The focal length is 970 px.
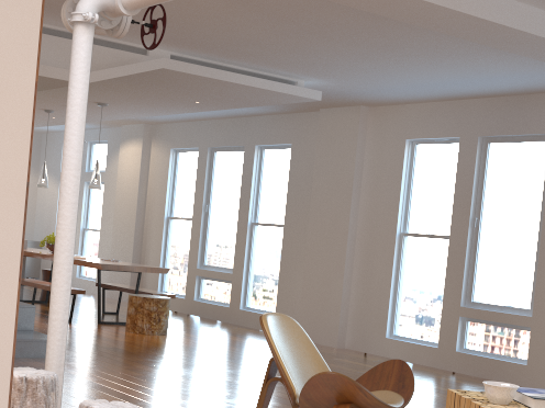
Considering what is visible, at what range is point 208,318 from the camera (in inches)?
515

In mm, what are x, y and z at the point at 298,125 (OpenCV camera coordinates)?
(307, -945, 11975)

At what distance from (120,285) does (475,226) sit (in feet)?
15.4

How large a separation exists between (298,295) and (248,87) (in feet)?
11.0

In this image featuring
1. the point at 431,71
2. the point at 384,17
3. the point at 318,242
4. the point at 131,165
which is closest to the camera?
the point at 384,17

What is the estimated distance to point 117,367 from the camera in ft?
25.0

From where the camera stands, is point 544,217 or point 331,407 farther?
point 544,217

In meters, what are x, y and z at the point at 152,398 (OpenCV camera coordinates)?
(-0.80, 1.30, 6.38)

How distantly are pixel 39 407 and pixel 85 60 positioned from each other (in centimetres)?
173

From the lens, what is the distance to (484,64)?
8.10m

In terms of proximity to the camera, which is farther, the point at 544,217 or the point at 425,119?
the point at 425,119

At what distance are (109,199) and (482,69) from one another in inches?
336

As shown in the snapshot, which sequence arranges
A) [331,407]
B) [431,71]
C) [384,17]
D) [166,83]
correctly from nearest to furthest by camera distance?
1. [331,407]
2. [384,17]
3. [431,71]
4. [166,83]

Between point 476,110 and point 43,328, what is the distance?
489 cm

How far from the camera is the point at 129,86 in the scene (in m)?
9.72

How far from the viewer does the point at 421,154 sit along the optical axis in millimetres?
10480

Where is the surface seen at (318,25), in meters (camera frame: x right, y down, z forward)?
(0.32, -1.29, 7.21)

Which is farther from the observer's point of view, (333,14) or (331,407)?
(333,14)

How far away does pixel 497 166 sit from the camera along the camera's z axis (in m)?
9.63

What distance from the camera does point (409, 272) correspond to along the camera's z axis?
10.4 m

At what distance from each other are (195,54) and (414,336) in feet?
12.4

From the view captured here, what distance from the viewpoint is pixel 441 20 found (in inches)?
252

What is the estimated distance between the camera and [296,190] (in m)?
11.9
